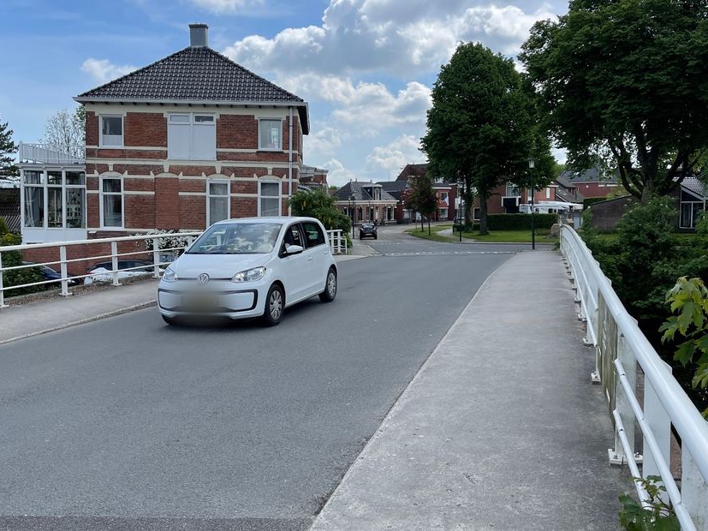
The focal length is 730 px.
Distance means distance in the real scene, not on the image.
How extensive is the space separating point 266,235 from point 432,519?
8.25 meters

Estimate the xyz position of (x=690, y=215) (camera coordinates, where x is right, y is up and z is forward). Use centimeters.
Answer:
(2952, 440, 6484)

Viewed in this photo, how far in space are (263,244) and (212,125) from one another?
2415cm

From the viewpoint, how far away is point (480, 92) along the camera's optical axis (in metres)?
58.5

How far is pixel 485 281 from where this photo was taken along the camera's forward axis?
1711cm

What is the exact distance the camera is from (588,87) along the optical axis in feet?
133

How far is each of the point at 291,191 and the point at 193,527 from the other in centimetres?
3145

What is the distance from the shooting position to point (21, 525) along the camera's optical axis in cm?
395

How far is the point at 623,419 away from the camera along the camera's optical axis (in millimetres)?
4551

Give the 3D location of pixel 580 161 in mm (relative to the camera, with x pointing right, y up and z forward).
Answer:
(14282, 6561, 46316)

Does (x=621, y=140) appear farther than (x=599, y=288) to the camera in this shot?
Yes

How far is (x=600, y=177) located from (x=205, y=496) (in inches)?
2137

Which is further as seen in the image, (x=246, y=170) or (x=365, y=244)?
(x=365, y=244)

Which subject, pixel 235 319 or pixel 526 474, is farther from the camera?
pixel 235 319

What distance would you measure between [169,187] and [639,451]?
32192 mm

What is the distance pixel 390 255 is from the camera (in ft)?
110

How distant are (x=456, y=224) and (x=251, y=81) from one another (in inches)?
1696

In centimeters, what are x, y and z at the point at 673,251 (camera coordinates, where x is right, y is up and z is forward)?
(904, 40, 2090)

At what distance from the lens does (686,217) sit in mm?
65269

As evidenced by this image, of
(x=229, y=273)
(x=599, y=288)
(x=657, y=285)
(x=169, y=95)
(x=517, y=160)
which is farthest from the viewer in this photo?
(x=517, y=160)

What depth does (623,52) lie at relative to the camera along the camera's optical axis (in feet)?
130

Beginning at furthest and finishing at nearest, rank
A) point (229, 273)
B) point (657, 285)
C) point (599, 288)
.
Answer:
point (657, 285) > point (229, 273) > point (599, 288)

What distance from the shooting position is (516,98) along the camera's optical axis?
58373 mm
